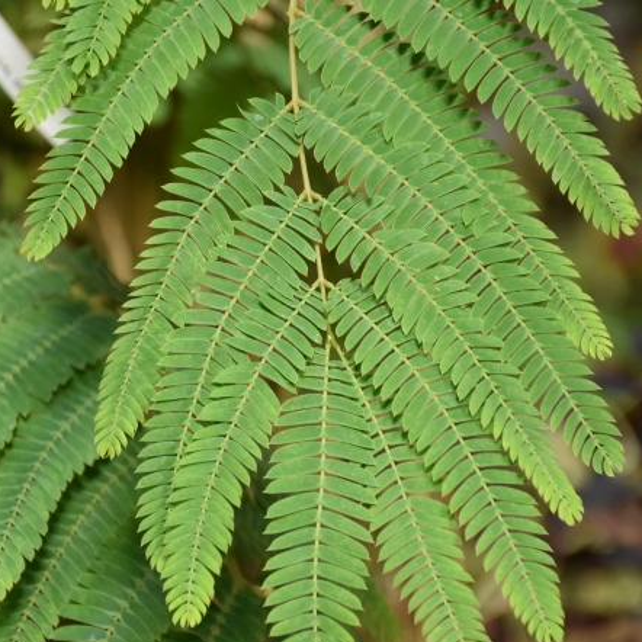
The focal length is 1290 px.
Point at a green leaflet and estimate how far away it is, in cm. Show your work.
Location: (214, 347)
Endpoints: (150, 562), (283, 193)
Size in the image = sqrt((283 - 150)^2 + (562 - 193)^2) = 392 px
Actual size: about 9.2 cm
Distance from the camera = focal length * actual size / size in the image = 1290 * 9.2 / 392 = 30.3 cm
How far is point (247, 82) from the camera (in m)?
0.46
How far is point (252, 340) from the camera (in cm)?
30.1
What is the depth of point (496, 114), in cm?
31.8
